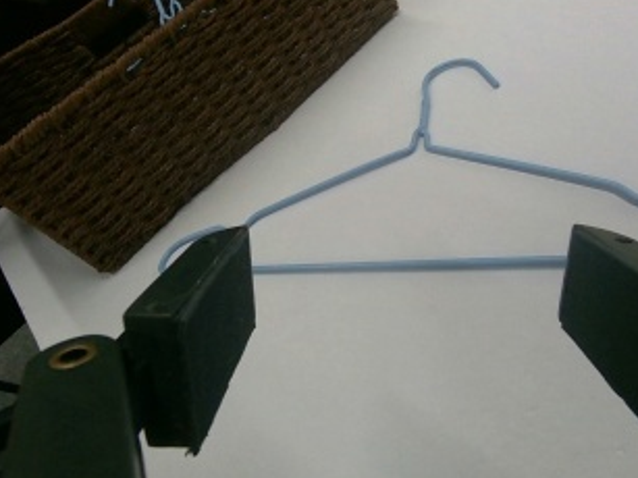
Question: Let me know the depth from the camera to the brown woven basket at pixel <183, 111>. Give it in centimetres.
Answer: Maybe 36.5 cm.

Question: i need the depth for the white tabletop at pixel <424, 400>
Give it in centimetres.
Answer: About 21.7 cm.

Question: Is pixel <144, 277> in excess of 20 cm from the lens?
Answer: Yes

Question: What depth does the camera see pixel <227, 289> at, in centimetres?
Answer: That's 8.9 cm.

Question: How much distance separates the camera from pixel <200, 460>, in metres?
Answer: 0.254 m or so.

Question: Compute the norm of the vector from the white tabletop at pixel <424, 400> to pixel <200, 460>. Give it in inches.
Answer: My estimate is 5.1 in.

